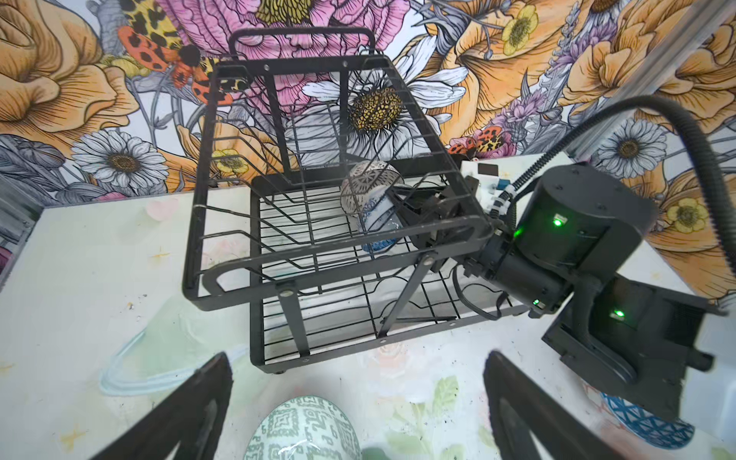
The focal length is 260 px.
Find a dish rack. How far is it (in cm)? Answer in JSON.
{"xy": [300, 276], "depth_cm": 15.8}
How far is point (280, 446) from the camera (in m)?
0.291
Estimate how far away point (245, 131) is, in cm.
45.2
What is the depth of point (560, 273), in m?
0.199
